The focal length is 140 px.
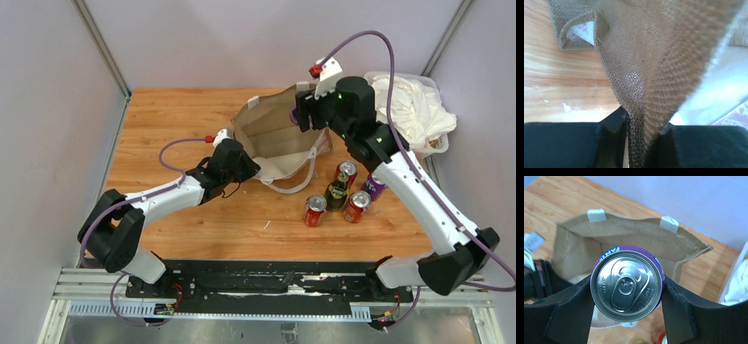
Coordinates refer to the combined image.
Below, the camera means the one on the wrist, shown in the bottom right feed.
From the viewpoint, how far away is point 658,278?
110mm

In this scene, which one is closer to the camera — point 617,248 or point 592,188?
point 617,248

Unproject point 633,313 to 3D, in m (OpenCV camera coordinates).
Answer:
(-0.001, 0.044, 0.110)

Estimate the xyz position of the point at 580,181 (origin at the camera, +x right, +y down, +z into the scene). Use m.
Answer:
(-0.264, -0.372, 0.649)

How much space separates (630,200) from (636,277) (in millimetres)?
591

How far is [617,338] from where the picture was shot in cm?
42.0

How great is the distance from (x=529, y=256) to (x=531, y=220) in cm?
40.0

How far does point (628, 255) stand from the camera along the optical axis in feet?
0.366

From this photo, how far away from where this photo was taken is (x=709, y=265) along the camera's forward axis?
1.757ft

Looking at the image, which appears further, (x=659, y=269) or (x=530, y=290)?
(x=530, y=290)

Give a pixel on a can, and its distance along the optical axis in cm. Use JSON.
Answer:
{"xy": [627, 286], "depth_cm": 11.0}

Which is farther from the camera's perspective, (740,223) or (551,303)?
(740,223)

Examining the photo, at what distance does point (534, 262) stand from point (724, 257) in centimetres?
63.6

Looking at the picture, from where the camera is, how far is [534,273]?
260 mm

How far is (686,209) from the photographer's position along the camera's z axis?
0.531m

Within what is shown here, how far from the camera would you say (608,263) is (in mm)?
111

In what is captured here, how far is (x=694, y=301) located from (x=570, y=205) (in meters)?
0.660

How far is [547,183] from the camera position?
62.9cm
